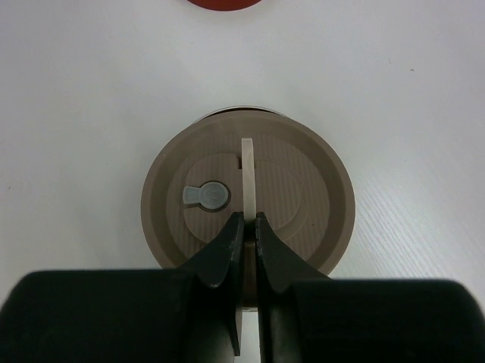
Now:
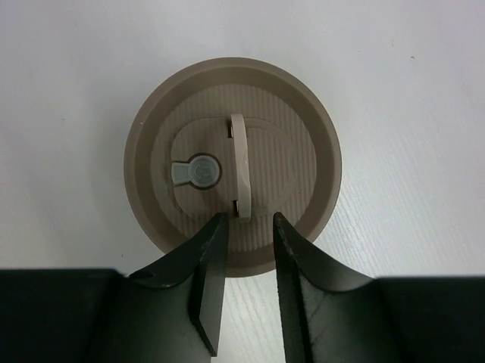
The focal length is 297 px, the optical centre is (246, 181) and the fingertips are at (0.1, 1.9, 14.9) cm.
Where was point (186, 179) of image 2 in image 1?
[195, 201]
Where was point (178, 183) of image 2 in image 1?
[188, 204]
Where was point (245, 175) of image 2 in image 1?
[251, 190]
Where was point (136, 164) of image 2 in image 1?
[153, 190]
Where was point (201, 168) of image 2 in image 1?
[210, 191]
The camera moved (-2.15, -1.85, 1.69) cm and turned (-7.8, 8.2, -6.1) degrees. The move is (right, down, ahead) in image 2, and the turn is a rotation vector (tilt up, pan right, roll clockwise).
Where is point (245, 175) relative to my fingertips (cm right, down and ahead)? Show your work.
Same point in image 1: (251, 190)
Lens distortion: small
Without the rotation = (251, 190) rotated by (7.8, -8.2, 6.1) degrees = (209, 148)
Shift in x = 209 - 245 = -36 px
Pixels from centre = 209 - 246 = -37 px
Depth = (focal length * move right - pixels from centre * move ahead) / shift = (297 * (-2.15) - (-37) * 1.69) / (-36) = (-638.55 - (-62.53)) / (-36) = -576.02 / (-36) = 16.0 cm
Right of the camera = (x - centre x) * depth / focal length = (245 - 246) * 16.0 / 297 = -0.1 cm
Down from the camera = (y - centre y) * depth / focal length = (175 - 181) * 16.0 / 297 = -0.3 cm
From the fingertips = (right, down, depth) - fingertips = (-0.1, -0.3, 16.0) - (0.1, 1.9, 14.9) = (-0.2, -2.2, 1.1) cm
Between the fingers? no
